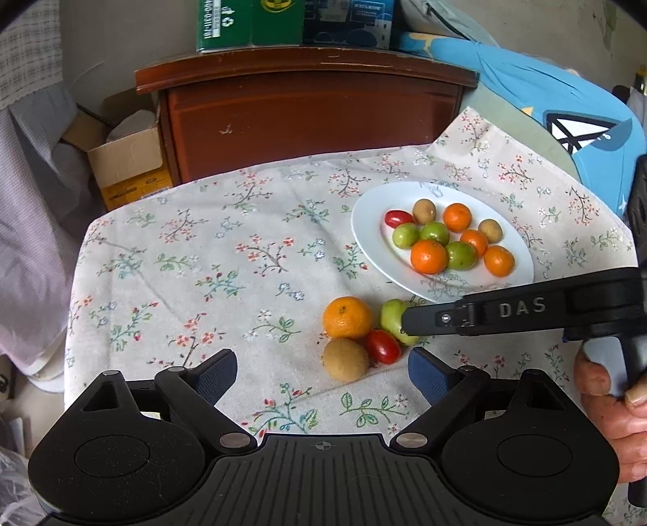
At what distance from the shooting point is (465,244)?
25.7 centimetres

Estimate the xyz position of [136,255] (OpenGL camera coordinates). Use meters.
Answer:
(-0.190, 0.025, -0.261)

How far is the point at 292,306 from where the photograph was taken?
235 millimetres

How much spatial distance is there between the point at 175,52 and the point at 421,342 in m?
0.738

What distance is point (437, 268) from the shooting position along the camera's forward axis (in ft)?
0.810

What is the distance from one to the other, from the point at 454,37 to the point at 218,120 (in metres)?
0.467

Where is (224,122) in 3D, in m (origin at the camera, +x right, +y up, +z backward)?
(-0.117, 0.182, -0.303)

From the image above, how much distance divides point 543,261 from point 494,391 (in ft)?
0.970

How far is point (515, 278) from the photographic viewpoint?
0.839 ft

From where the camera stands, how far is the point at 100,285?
22.8 cm

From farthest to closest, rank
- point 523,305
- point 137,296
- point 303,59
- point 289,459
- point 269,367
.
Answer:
point 303,59 > point 137,296 > point 269,367 > point 523,305 > point 289,459

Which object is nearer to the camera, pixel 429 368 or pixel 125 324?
pixel 429 368

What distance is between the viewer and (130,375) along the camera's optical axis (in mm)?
177

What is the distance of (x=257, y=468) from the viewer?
50 mm

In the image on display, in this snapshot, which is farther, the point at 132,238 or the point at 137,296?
the point at 132,238

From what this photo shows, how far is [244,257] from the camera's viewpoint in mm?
269

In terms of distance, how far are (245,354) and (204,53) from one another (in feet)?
0.986

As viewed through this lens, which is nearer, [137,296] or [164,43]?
[137,296]

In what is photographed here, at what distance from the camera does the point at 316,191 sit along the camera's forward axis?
0.347 metres

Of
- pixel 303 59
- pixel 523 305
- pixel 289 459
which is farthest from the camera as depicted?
pixel 303 59

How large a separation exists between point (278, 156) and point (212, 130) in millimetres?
97

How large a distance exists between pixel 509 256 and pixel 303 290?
0.647 ft

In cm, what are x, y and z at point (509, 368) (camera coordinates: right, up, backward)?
(14.6, -7.0, -19.9)
